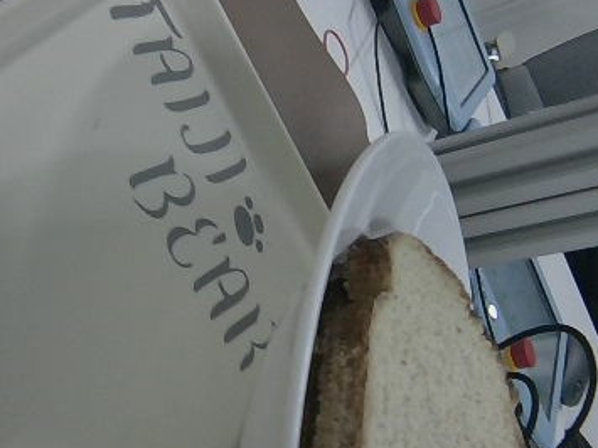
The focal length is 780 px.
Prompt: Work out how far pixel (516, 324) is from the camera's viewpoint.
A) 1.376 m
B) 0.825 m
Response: B) 0.825 m

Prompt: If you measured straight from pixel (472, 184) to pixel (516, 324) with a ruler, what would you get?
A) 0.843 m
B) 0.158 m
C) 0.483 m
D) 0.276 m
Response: C) 0.483 m

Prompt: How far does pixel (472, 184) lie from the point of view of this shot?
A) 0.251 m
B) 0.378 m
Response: B) 0.378 m

